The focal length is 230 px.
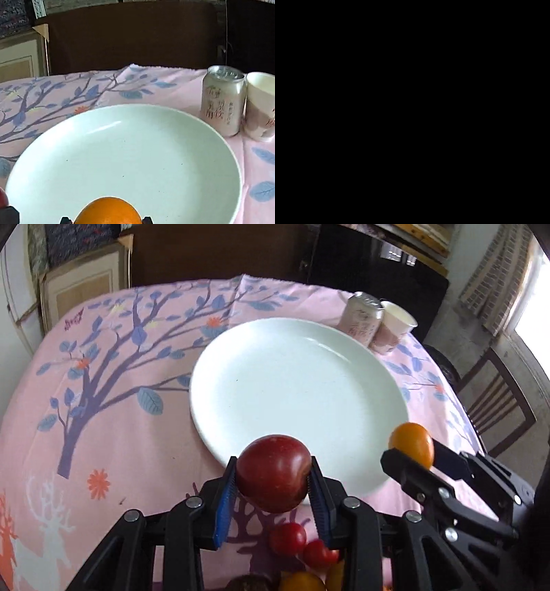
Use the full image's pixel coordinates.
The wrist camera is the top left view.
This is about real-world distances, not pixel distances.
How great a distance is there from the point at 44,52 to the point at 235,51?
90.5 cm

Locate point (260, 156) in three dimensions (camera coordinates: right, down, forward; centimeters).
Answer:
(17.1, 5.0, 27.8)

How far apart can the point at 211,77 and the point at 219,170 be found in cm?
12.7

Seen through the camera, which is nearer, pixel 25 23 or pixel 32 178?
pixel 32 178

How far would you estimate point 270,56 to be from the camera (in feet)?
2.898

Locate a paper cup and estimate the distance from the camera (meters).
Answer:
(268,106), 0.270 meters

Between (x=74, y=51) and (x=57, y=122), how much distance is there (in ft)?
2.719

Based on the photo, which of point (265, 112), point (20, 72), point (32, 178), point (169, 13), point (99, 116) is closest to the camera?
point (32, 178)

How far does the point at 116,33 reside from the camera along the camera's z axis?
106.5 cm

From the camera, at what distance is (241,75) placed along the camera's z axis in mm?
296

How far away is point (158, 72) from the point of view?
52.1cm

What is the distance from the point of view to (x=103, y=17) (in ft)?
3.414

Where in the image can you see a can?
[222,101]

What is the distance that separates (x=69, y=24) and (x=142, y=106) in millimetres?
926

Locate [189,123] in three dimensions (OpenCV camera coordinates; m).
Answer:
(0.069, 0.014, 0.302)

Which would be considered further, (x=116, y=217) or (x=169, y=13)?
(x=169, y=13)

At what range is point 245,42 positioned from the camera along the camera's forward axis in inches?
35.15

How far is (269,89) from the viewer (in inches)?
11.64

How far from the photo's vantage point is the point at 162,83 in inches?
18.76
